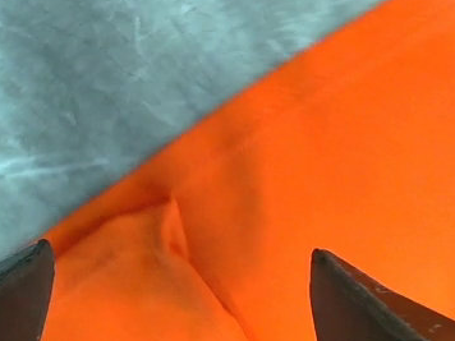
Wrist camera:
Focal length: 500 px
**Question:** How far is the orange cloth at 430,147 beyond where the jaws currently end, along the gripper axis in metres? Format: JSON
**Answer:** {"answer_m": 0.069}

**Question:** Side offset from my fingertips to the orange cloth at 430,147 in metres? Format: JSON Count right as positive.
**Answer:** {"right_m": 0.101}

